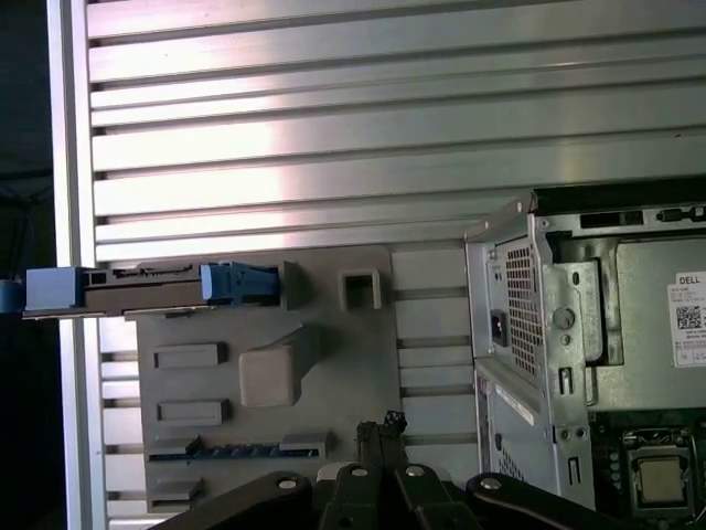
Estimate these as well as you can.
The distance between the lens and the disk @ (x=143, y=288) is 8.5 in.
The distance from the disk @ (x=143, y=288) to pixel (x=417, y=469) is 6.4 in.
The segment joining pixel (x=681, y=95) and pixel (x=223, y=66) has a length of 15.0 in.
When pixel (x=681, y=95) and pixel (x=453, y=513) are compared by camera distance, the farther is pixel (x=681, y=95).
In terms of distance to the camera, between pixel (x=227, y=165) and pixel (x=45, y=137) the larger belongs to pixel (x=45, y=137).
